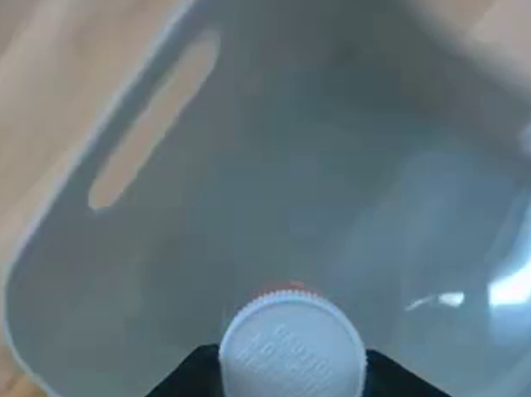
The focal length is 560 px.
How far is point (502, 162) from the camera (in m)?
0.20
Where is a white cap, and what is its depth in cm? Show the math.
Pixel: (290, 349)
Endpoints: (221, 364), (365, 364)
Apparent span = 365 - 221 = 144 px
Actual span ≈ 2.5 cm
Depth = focal length · actual span / apparent span = 560 · 2.5 / 144 = 9.7 cm
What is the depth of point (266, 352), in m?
0.10
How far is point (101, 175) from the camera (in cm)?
16.2
